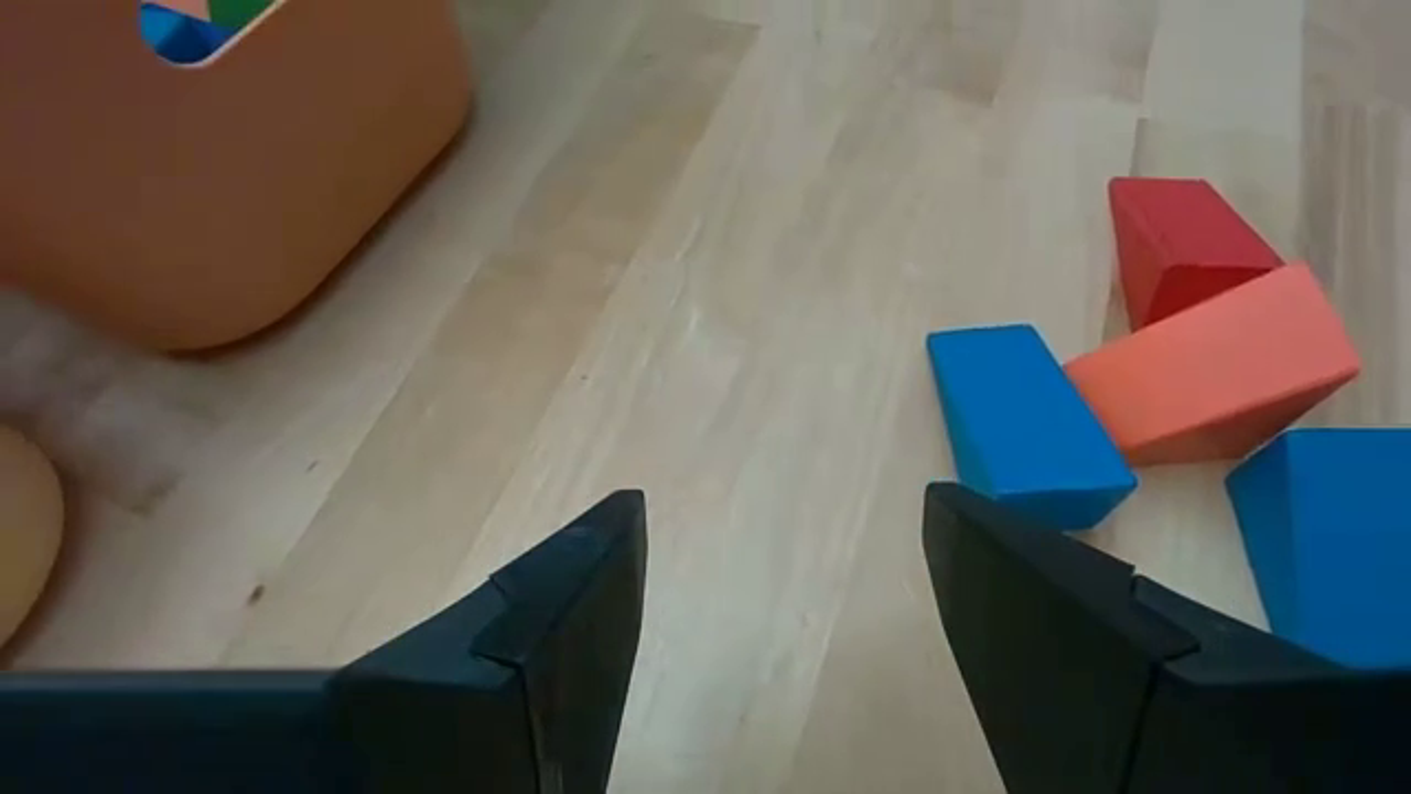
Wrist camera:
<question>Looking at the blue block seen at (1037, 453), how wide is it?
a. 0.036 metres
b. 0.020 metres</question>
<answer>a</answer>
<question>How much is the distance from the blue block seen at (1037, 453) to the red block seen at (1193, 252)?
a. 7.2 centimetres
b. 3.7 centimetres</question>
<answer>a</answer>
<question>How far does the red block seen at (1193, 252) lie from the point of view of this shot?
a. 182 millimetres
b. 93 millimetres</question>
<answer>a</answer>
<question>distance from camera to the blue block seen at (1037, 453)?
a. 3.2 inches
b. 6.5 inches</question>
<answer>b</answer>
